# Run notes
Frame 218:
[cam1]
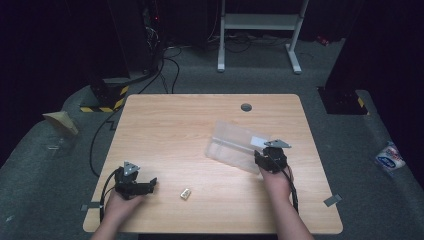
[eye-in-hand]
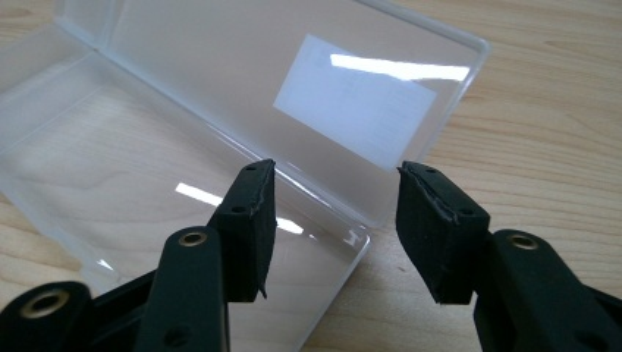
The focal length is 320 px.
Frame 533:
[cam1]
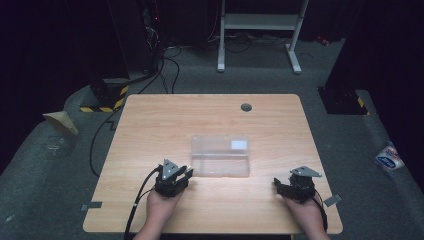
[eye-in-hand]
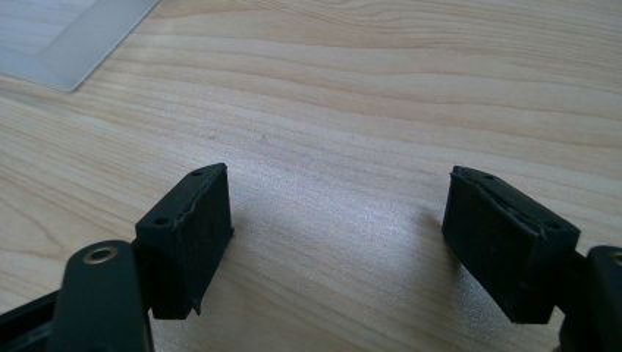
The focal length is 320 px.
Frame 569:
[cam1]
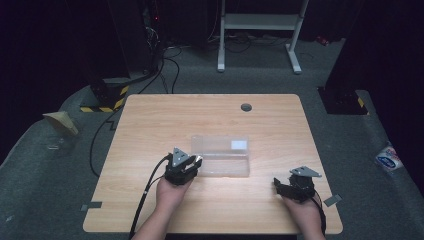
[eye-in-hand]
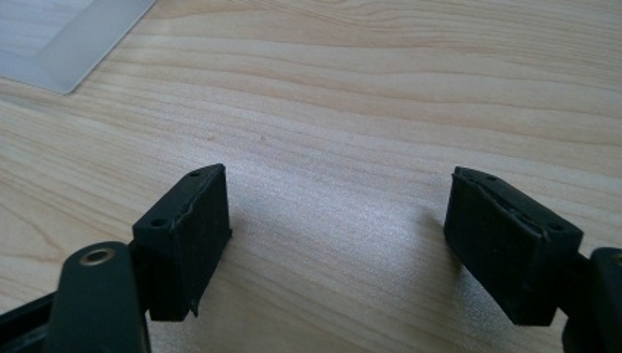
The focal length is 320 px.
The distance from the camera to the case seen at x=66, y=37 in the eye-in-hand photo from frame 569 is 13 centimetres.
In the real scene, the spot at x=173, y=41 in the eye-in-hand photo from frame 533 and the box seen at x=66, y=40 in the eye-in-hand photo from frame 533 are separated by 4 centimetres, point to point.
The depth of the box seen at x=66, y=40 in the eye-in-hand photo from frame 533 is 13 centimetres.
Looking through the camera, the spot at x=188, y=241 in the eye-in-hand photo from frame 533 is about 7 centimetres away.
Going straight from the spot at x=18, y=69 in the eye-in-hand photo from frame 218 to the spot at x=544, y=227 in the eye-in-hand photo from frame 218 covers 29 centimetres.
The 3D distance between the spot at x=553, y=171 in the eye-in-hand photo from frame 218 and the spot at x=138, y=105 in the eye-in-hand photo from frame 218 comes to 21 centimetres.
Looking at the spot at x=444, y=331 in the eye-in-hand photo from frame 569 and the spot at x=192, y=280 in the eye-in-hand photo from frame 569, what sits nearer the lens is the spot at x=192, y=280 in the eye-in-hand photo from frame 569.
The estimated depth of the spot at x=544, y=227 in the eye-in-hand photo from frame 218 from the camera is 14 centimetres.
